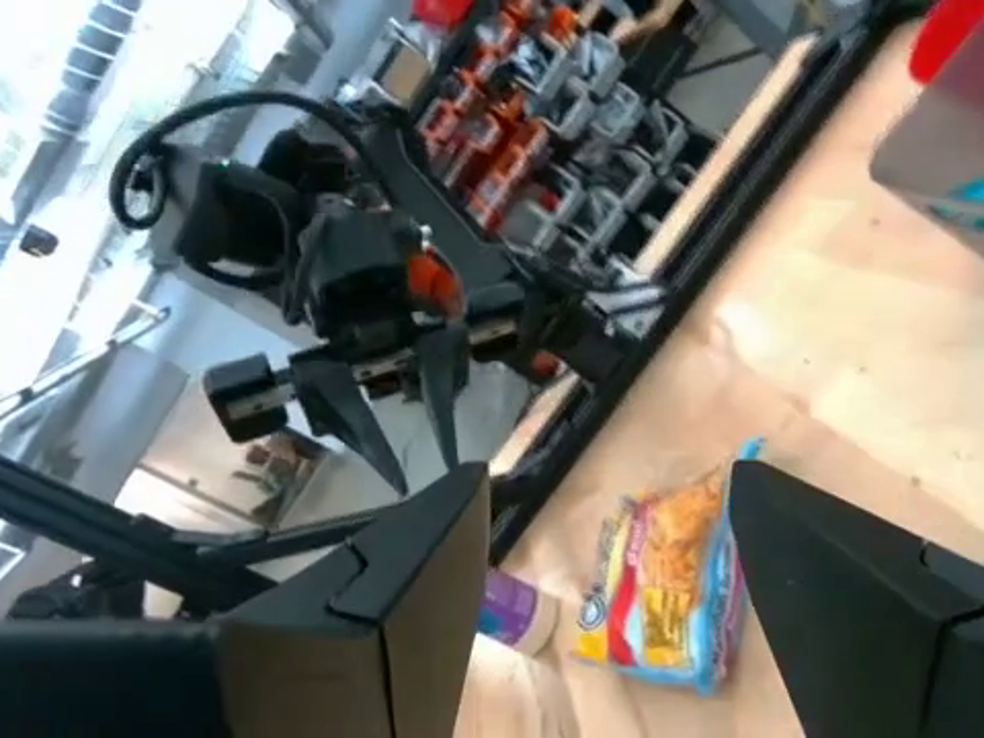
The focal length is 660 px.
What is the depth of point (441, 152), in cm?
218.9
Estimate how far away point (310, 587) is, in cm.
6.4
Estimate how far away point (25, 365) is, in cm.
422.4
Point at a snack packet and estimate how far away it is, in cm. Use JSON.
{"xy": [667, 595], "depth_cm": 34.1}
